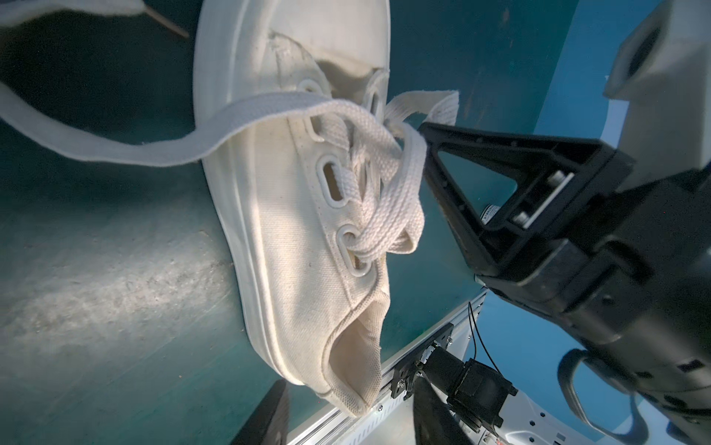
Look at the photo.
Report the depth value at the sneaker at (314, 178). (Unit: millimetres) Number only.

115

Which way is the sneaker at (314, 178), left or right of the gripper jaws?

left

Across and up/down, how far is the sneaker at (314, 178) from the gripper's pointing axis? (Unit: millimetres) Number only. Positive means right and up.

-16, 59

